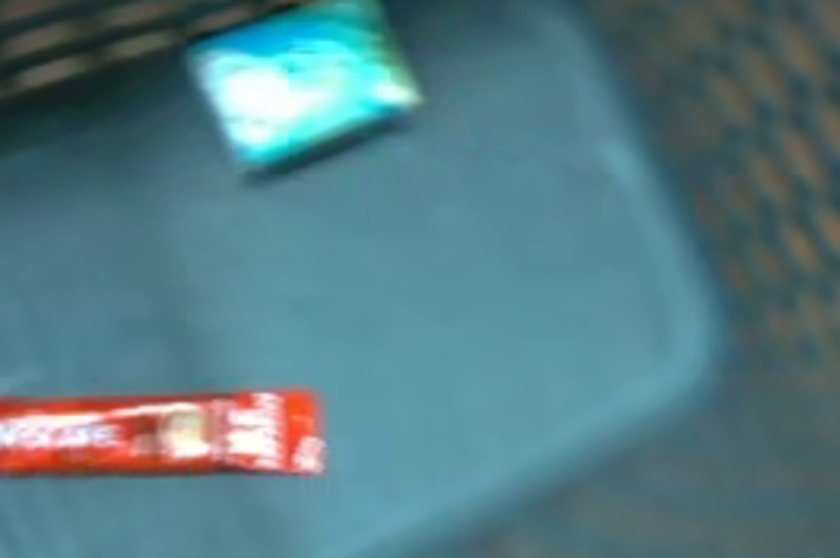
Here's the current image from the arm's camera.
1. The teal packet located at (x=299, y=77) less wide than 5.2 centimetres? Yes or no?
no
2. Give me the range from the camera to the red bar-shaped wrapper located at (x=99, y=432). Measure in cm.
Somewhere near 39.7 centimetres.
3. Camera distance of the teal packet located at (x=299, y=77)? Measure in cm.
I'd estimate 41.9 centimetres.
